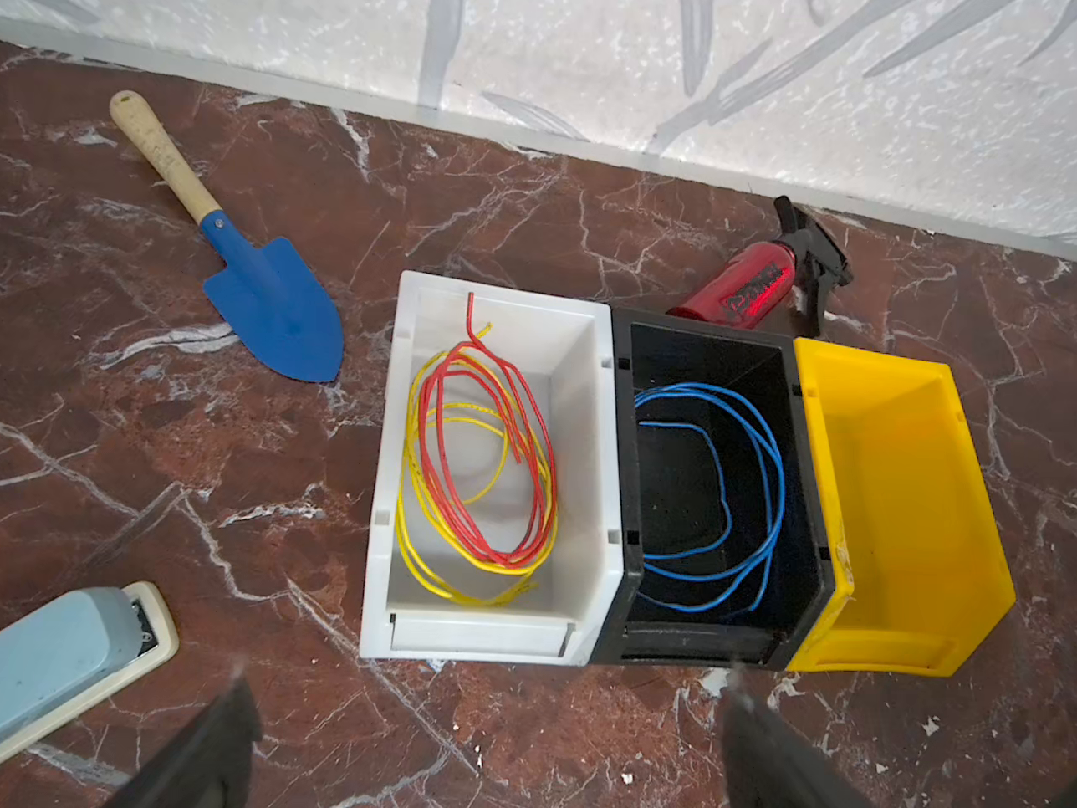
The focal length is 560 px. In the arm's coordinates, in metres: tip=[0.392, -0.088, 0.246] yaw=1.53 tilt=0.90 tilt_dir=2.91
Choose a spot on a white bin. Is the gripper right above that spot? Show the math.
White bin: at (553, 334)
Going straight down, the gripper lands at: (378, 688)
Gap right in the picture: about 0.086 m
Gap up in the picture: about 0.176 m
Picture right, in the arm's axes = (cos(yaw), sin(yaw)) = (cos(1.53), sin(1.53)) = (0.041, 0.999)
Picture up, in the arm's axes = (-sin(yaw), cos(yaw)) = (-0.999, 0.041)
Move = gap right * picture right + gap up * picture up = 0.086 * (0.041, 0.999) + 0.176 * (-0.999, 0.041) = (-0.172, 0.093) m
Goal = tip + move = (0.392, -0.088) + (-0.172, 0.093) = (0.220, 0.005) m
Length of the move = sqrt((-0.172)^2 + 0.093^2) = 0.196 m
Lined up (within 0.02 m)? 0.196 >= 0.02, so no
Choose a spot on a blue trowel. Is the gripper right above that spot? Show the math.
Blue trowel: at (268, 296)
Going straight down, the gripper lands at: (378, 688)
Gap right in the picture: about -0.083 m
Gap up in the picture: about 0.210 m
Picture right, in the arm's axes = (cos(yaw), sin(yaw)) = (cos(1.53), sin(1.53)) = (0.041, 0.999)
Picture up, in the arm's axes = (-sin(yaw), cos(yaw)) = (-0.999, 0.041)
Move = gap right * picture right + gap up * picture up = -0.083 * (0.041, 0.999) + 0.210 * (-0.999, 0.041) = (-0.213, -0.074) m
Goal = tip + move = (0.392, -0.088) + (-0.213, -0.074) = (0.179, -0.162) m
Length of the move = sqrt((-0.213)^2 + (-0.074)^2) = 0.225 m
Lined up (within 0.02 m)? 0.225 >= 0.02, so no
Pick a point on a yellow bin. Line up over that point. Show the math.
Yellow bin: at (921, 596)
Going straight down, the gripper lands at: (378, 688)
Gap right in the picture: about 0.334 m
Gap up in the picture: about 0.044 m
Picture right, in the arm's axes = (cos(yaw), sin(yaw)) = (cos(1.53), sin(1.53)) = (0.041, 0.999)
Picture up, in the arm's axes = (-sin(yaw), cos(yaw)) = (-0.999, 0.041)
Move = gap right * picture right + gap up * picture up = 0.334 * (0.041, 0.999) + 0.044 * (-0.999, 0.041) = (-0.030, 0.335) m
Goal = tip + move = (0.392, -0.088) + (-0.030, 0.335) = (0.362, 0.247) m
Length of the move = sqrt((-0.030)^2 + 0.335^2) = 0.336 m
Lined up before the move (within 0.02 m)? 0.336 >= 0.02, so no
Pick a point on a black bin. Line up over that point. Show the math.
Black bin: at (665, 349)
Going straight down, the gripper lands at: (378, 688)
Gap right in the picture: about 0.157 m
Gap up in the picture: about 0.175 m
Picture right, in the arm's axes = (cos(yaw), sin(yaw)) = (cos(1.53), sin(1.53)) = (0.041, 0.999)
Picture up, in the arm's axes = (-sin(yaw), cos(yaw)) = (-0.999, 0.041)
Move = gap right * picture right + gap up * picture up = 0.157 * (0.041, 0.999) + 0.175 * (-0.999, 0.041) = (-0.168, 0.164) m
Goal = tip + move = (0.392, -0.088) + (-0.168, 0.164) = (0.224, 0.076) m
Length of the move = sqrt((-0.168)^2 + 0.164^2) = 0.235 m
Lined up before the move (within 0.02 m)? 0.235 >= 0.02, so no
